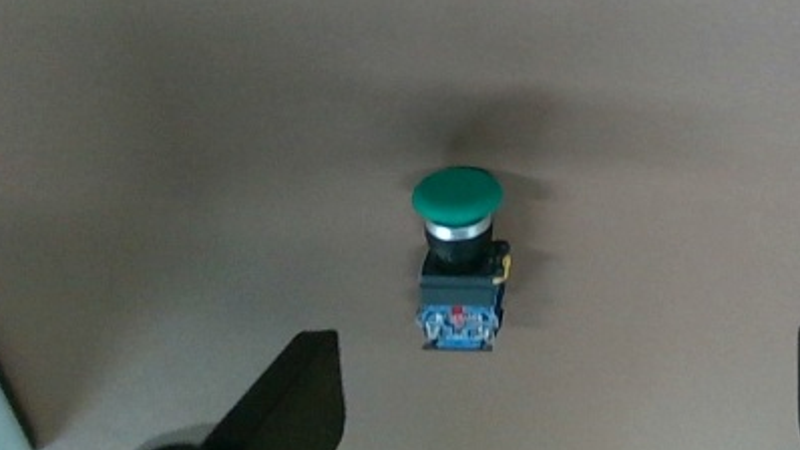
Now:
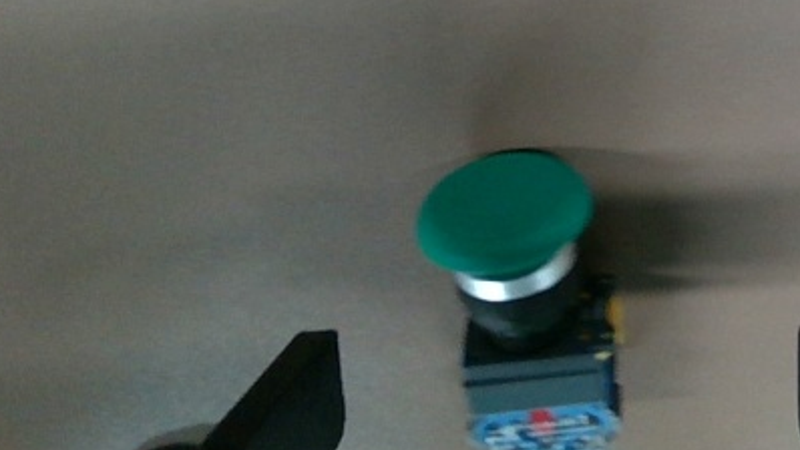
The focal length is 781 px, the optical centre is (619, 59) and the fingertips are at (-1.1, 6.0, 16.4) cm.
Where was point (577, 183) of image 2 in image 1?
[497, 186]
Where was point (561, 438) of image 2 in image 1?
[466, 327]
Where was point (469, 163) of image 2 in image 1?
[442, 170]
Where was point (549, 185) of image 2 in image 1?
[482, 186]
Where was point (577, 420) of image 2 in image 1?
[476, 317]
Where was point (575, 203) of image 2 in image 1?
[494, 196]
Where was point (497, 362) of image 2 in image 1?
[438, 275]
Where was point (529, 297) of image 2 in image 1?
[462, 241]
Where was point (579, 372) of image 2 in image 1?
[482, 288]
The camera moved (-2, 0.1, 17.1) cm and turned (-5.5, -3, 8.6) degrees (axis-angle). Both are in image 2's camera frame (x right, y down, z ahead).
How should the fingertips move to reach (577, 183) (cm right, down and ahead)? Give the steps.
In image 1: (497, 186)
Lens distortion: small
Corrected for the turn = (497, 186) rotated by (5.5, 3, -8.6) degrees = (554, 123)
Shift in y = 123 − 183 = -60 px
Pixels from centre = 123 − 59 = 64 px
Depth = (focal length × move down − pixels from centre × move ahead) / shift = (781 × 0.1 − 64 × 17.1) / (-60) = (78.1 − 1094.4) / (-60) = -1016.3 / (-60) = 16.9 cm
Right of the camera = (x − centre x) × depth / focal length = (577 − 619) × 16.9 / 781 = -0.9 cm
Down from the camera = (y − centre y) × depth / focal length = (183 − 59) × 16.9 / 781 = 2.7 cm
From the fingertips = (right, down, depth) − fingertips = (-0.9, 2.7, 16.9) − (-1.1, 6.0, 16.4) = (0.2, -3.3, 0.5) cm
Between the fingers? no
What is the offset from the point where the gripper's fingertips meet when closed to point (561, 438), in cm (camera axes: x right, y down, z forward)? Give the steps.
In image 1: (466, 327)
Lens distortion: small
Corrected for the turn = (466, 327) rotated by (5.5, 3, -8.6) degrees = (546, 260)
Shift in y = 260 − 438 = -178 px
Pixels from centre = 260 − 59 = 201 px
Depth = (focal length × move down − pixels from centre × move ahead) / shift = (781 × 0.1 − 201 × 17.1) / (-178) = (78.1 − 3437.1) / (-178) = -3359 / (-178) = 18.9 cm
Right of the camera = (x − centre x) × depth / focal length = (561 − 619) × 18.9 / 781 = -1.4 cm
Down from the camera = (y − centre y) × depth / focal length = (438 − 59) × 18.9 / 781 = 9.2 cm
From the fingertips = (right, down, depth) − fingertips = (-1.4, 9.2, 18.9) − (-1.1, 6.0, 16.4) = (-0.3, 3.2, 2.5) cm
Between the fingers? no
